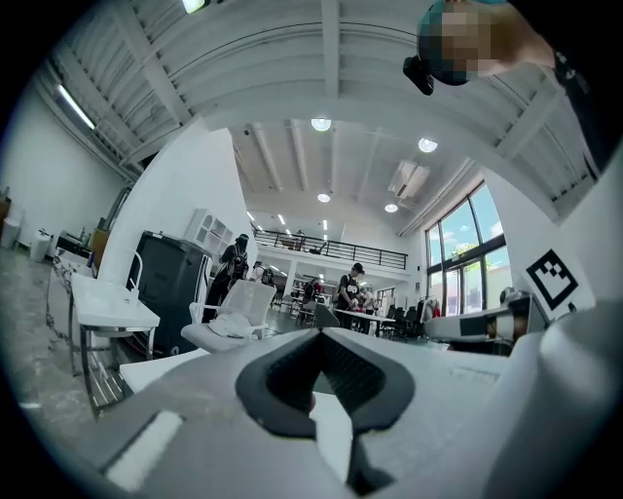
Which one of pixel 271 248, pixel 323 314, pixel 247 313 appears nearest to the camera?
pixel 247 313

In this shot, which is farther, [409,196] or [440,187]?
[409,196]

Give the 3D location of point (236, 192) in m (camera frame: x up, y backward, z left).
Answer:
(1.478, -3.169, 1.907)

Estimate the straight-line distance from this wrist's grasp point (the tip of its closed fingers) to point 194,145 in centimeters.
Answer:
306.0

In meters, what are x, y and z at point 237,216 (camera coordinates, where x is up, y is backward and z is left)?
(0.930, -3.431, 1.977)

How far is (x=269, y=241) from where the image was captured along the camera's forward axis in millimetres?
6853

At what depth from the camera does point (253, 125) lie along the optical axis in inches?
155.37

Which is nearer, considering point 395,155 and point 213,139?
point 213,139

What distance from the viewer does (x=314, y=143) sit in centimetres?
460.0

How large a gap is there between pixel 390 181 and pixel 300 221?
427.5 cm

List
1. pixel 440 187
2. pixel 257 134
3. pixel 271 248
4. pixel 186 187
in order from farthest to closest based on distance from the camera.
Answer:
1. pixel 271 248
2. pixel 257 134
3. pixel 440 187
4. pixel 186 187

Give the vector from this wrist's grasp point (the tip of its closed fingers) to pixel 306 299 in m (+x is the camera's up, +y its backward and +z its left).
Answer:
(-1.379, -4.312, 0.276)

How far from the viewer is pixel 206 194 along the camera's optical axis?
7.586 ft

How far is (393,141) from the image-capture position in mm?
3571

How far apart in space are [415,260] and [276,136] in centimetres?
715.9

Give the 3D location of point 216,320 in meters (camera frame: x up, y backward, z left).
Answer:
(-0.513, -0.950, 0.753)

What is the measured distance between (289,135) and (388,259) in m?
6.246

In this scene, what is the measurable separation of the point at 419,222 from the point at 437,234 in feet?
3.022

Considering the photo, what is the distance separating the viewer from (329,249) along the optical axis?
253.98 inches

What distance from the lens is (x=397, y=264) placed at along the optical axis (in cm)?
583.3

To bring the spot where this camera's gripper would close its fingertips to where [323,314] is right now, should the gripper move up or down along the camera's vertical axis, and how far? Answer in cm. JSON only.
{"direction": "down", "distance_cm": 63.7}

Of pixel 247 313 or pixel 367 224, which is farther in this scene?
pixel 367 224

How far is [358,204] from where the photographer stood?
21.801 feet

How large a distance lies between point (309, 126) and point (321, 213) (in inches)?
143.06

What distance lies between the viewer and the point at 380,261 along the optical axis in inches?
232.39

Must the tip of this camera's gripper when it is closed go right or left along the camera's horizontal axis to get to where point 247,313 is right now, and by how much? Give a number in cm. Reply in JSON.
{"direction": "left", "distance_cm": 55.8}

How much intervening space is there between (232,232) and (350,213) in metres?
5.167
